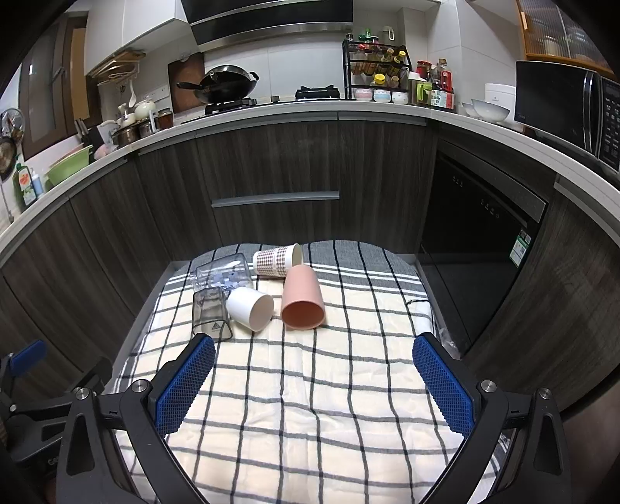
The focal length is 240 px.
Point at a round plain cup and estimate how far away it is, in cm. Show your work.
Pixel: (302, 310)
Opposite edges: (302, 264), (302, 329)
Span in pixels = 329 - 264 = 65 px
True span ≈ 12.1 cm
Depth = focal length × true span / span in pixels = 240 × 12.1 / 65 = 44.7 cm
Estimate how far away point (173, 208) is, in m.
1.050
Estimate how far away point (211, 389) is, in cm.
32.0
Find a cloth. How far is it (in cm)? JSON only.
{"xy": [328, 413], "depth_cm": 29.1}
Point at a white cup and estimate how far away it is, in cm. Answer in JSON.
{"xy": [250, 307], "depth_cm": 37.7}
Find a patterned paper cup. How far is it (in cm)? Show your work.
Pixel: (274, 261)
Opposite edges: (253, 267), (302, 257)
Span in pixels = √((302 - 253)² + (267 - 257)²) = 50 px
True span ≈ 10.7 cm
Depth = focal length × true span / span in pixels = 240 × 10.7 / 50 = 51.4 cm
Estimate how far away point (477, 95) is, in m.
0.579
